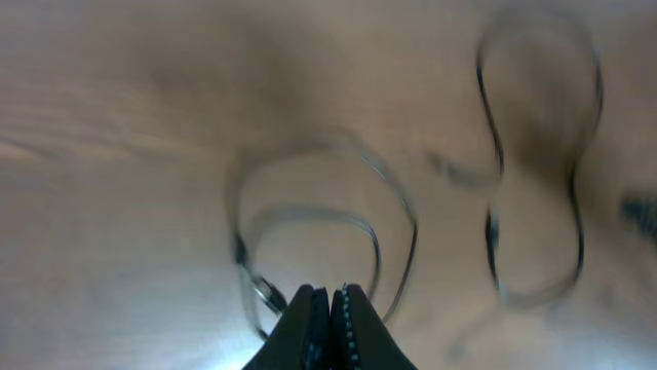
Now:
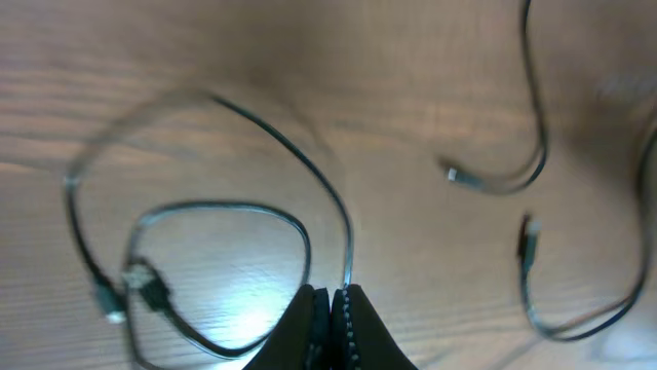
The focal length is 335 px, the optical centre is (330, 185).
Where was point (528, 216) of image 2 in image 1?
[490, 209]
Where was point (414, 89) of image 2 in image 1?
[404, 110]
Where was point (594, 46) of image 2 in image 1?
[530, 87]
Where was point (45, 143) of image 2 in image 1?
[140, 132]
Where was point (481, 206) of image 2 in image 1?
[456, 196]
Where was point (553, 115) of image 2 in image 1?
[505, 133]
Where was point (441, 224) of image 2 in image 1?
[427, 209]
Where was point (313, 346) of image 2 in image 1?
on the gripper
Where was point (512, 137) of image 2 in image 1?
[476, 147]
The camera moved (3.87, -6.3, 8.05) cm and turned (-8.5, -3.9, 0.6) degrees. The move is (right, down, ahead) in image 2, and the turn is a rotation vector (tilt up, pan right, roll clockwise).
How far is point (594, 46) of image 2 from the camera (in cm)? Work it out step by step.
Same point in image 1: (530, 87)
Lens distortion: small
With the camera's turn undone = (530, 87) rotated by (8.5, 3.9, -0.6) degrees = (574, 21)
Disparity in y = 21 - 46 = -25 px
Pixels from centre = 21 - 185 = -164 px
Depth = (focal length * move down - pixels from centre * move ahead) / disparity = (335 * (-6.3) - (-164) * 8.05) / (-25) = (-2110.5 - (-1320.2)) / (-25) = -790.3 / (-25) = 31.6 cm
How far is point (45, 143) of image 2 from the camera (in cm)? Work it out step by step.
Same point in image 1: (140, 132)
Lens distortion: small
With the camera's turn undone = (140, 132) rotated by (8.5, 3.9, -0.6) degrees = (162, 84)
Disparity in x = 162 - 45 = 117 px
Pixels from centre = 162 - 330 = -168 px
Depth = (focal length * move right - pixels from centre * move ahead) / disparity = (335 * 3.87 - (-168) * 8.05) / 117 = (1296.45 - (-1352.4)) / 117 = 2648.85 / 117 = 22.6 cm
